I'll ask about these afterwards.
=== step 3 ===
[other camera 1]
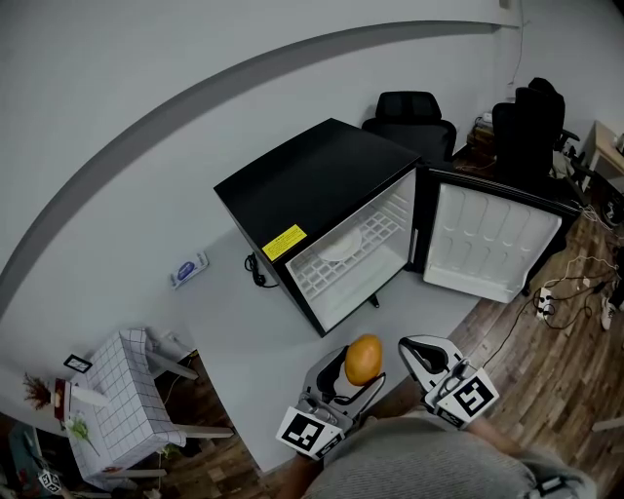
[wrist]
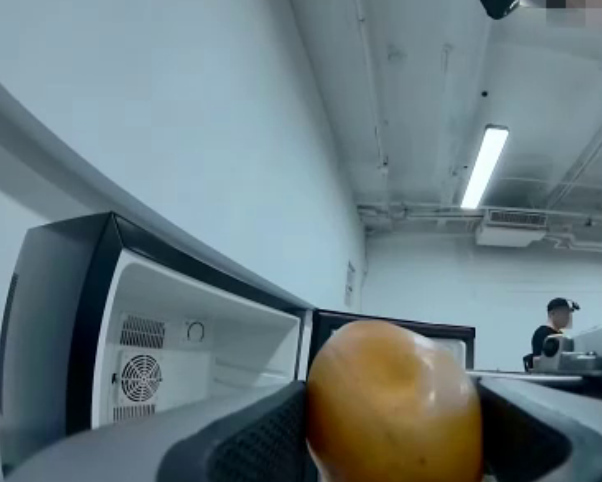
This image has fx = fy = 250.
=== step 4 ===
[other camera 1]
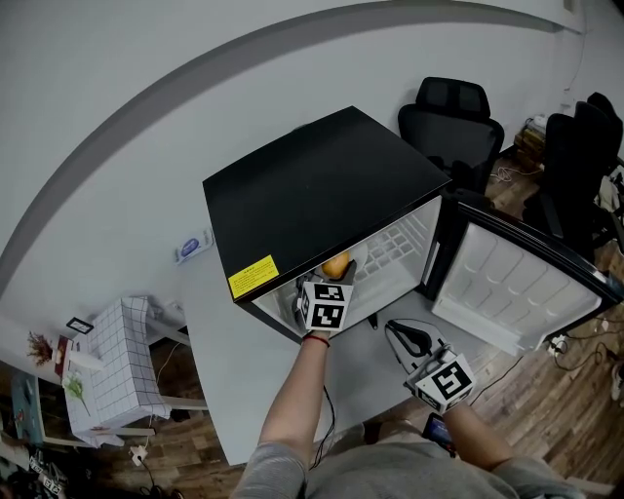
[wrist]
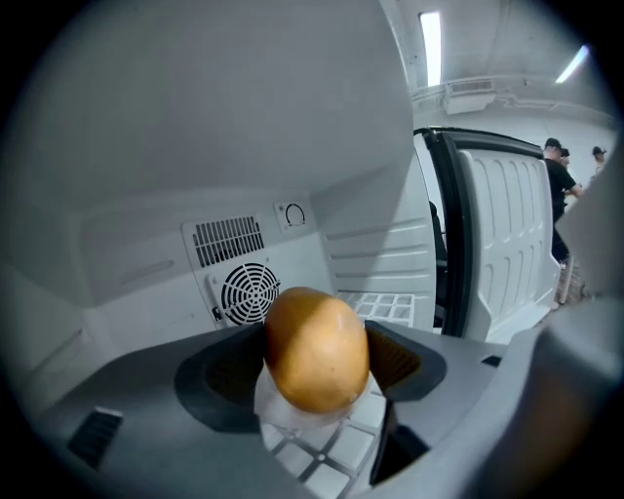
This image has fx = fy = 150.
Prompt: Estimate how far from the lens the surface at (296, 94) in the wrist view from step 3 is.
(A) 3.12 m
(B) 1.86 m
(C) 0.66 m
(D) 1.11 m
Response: (B)

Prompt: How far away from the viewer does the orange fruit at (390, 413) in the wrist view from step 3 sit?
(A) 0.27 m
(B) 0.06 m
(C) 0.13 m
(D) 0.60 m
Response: (B)

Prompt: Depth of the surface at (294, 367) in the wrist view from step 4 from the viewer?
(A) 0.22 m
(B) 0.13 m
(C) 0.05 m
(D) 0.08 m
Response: (D)

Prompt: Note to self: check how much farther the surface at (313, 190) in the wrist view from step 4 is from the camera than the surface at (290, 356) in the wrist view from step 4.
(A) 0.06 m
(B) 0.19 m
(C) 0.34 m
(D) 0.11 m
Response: (B)

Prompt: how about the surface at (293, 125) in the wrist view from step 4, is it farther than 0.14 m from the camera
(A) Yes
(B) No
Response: (B)

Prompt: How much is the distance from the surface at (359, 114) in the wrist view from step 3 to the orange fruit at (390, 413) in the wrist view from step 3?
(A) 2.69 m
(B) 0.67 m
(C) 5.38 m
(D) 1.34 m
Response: (A)

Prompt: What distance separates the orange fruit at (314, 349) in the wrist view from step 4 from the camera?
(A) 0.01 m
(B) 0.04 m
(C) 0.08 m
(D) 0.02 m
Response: (C)

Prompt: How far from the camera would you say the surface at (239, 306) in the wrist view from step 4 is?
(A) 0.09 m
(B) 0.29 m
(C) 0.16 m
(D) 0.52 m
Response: (C)

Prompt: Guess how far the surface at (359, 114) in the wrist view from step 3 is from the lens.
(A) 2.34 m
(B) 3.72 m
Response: (A)

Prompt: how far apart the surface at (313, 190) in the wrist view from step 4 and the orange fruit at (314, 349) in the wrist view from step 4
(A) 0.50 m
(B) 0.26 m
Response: (B)

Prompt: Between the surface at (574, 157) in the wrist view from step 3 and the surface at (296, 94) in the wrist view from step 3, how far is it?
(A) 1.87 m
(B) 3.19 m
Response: (B)

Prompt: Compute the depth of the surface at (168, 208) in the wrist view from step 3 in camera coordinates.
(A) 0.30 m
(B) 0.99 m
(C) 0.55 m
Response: (B)

